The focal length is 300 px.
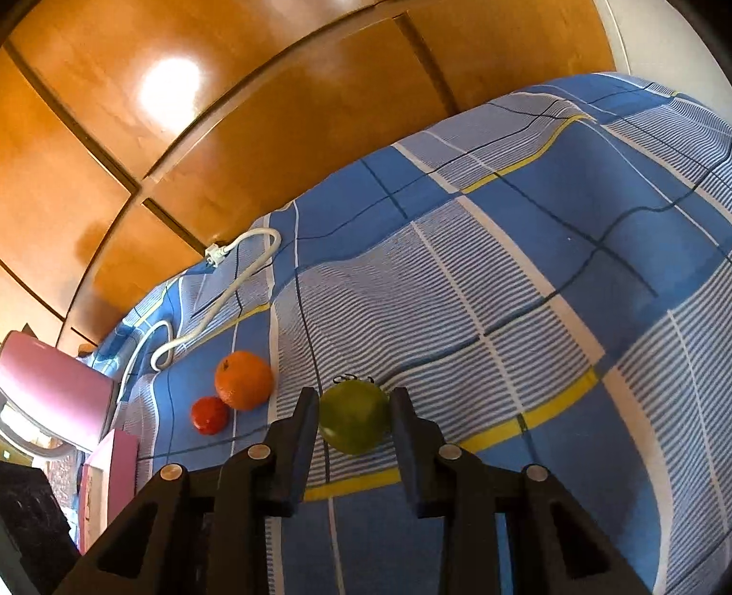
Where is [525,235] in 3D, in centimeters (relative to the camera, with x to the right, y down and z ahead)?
(9.1, -3.7, 15.0)

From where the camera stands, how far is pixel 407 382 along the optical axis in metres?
0.14

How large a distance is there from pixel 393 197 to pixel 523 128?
0.14 metres

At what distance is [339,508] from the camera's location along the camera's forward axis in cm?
10.9

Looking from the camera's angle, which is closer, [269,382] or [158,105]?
[269,382]

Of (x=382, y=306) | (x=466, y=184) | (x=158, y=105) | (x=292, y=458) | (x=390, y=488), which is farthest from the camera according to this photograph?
(x=158, y=105)

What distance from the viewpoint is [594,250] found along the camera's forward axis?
114 mm

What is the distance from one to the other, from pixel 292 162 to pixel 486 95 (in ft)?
0.88

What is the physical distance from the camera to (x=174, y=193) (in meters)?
0.31

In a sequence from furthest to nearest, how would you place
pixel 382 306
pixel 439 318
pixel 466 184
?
pixel 466 184, pixel 382 306, pixel 439 318

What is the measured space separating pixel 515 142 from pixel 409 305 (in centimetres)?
17.7

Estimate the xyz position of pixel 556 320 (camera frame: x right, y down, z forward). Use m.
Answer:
(0.087, 0.009, 0.114)

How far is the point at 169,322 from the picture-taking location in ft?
1.15

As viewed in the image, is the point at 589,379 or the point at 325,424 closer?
the point at 589,379

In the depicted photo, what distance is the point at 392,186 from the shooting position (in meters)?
0.25

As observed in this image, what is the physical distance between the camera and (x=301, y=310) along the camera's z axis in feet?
0.64

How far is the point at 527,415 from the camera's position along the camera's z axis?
0.321 ft

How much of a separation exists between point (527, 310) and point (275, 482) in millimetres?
125

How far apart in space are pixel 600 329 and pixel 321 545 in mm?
157

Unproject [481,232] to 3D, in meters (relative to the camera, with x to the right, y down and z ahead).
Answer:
(0.070, -0.041, 0.168)

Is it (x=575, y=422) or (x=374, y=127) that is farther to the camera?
(x=374, y=127)

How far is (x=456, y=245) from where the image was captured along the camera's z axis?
6.78 inches

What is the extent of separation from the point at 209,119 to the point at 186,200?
0.373ft
